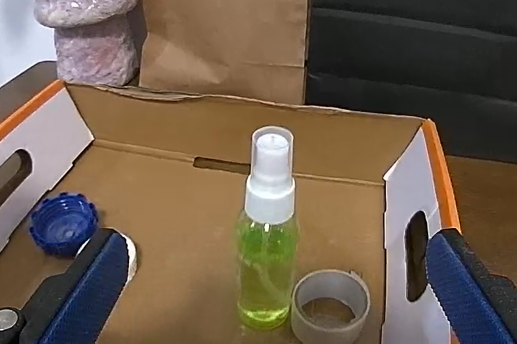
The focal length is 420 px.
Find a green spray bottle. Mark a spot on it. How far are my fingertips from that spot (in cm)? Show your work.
Where the fingertips would meet: pixel (281, 230), depth ≈ 12.9 cm
Green spray bottle: pixel (267, 233), depth ≈ 18.8 cm
Forward = object depth − fingertip depth = 18.8 − 12.9 = 5.9 cm
Right of the fingertips ≈ -0.6 cm
Down from the fingertips ≈ 1.8 cm
Straight-line distance = √(forward² + right² + down²) = √(5.9² + (-0.6)² + 1.8²) = 6.2 cm
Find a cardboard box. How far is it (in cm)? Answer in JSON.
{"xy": [160, 162], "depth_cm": 36.5}
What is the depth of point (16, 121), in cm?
29.4
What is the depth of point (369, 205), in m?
0.324
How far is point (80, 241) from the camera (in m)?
0.260
